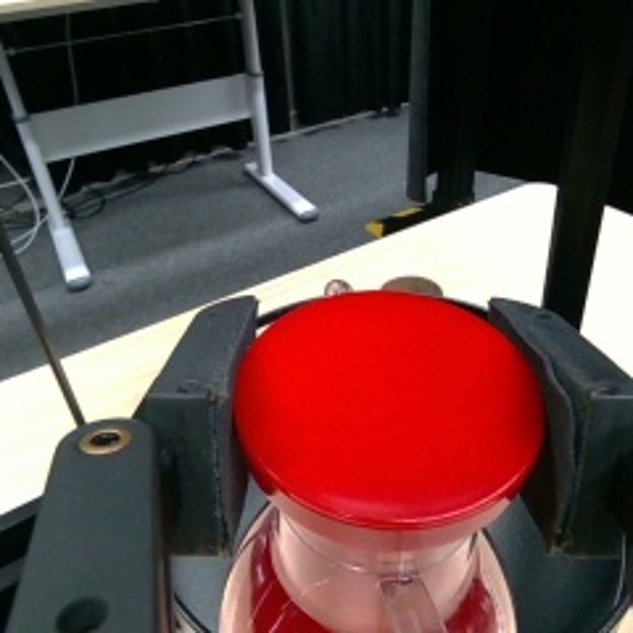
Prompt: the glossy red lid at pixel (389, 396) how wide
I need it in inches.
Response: 1.7 in.

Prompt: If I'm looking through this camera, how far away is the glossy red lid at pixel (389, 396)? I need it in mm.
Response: 81 mm.

